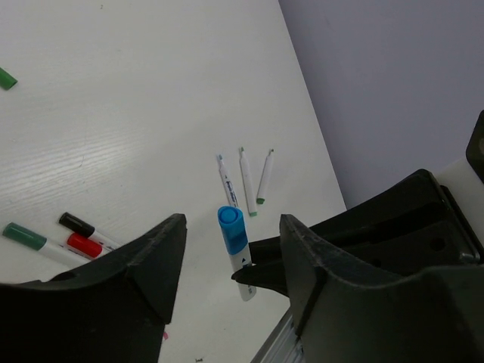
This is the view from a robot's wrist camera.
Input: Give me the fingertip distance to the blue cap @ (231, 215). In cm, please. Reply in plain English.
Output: The blue cap @ (231, 215) is located 0.8 centimetres from the end effector's fingertips.
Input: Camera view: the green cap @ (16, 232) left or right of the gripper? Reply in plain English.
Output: Relative to my fingers, the green cap @ (16, 232) is on my left.
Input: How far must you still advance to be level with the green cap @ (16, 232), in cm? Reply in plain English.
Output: Counting only the direction the gripper points, the green cap @ (16, 232) is ahead of the jaw tips by 4.2 centimetres.
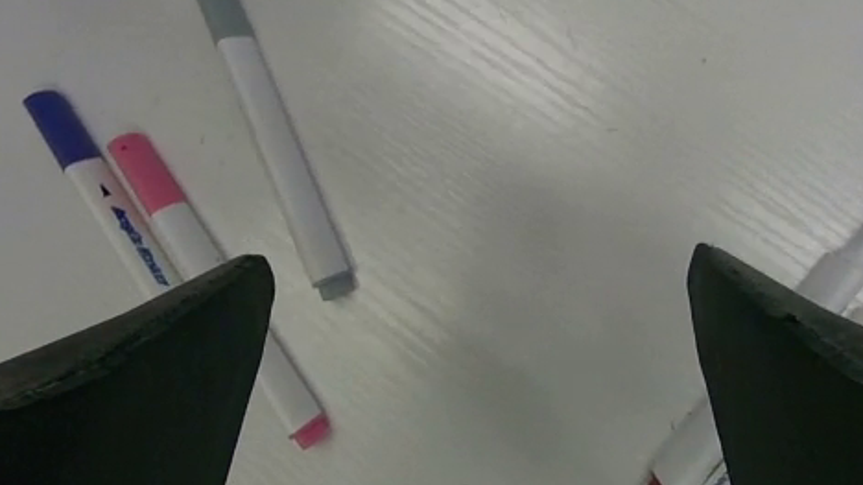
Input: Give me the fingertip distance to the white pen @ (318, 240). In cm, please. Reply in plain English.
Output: The white pen @ (318, 240) is located 10.1 centimetres from the end effector's fingertips.
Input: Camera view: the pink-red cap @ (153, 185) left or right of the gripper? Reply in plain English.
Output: Relative to my fingers, the pink-red cap @ (153, 185) is on my left.
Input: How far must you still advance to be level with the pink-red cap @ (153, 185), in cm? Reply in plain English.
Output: Counting only the direction the gripper points, the pink-red cap @ (153, 185) is ahead of the jaw tips by 7.3 centimetres.
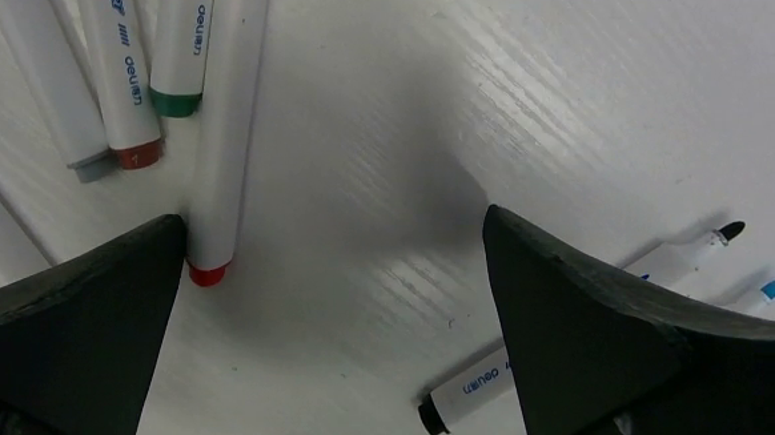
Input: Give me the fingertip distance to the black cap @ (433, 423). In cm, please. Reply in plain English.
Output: The black cap @ (433, 423) is located 7.4 centimetres from the end effector's fingertips.
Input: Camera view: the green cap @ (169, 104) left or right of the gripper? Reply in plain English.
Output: Relative to my fingers, the green cap @ (169, 104) is on my left.
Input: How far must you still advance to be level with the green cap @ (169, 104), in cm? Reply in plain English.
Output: Counting only the direction the gripper points, the green cap @ (169, 104) is ahead of the jaw tips by 1.4 centimetres.
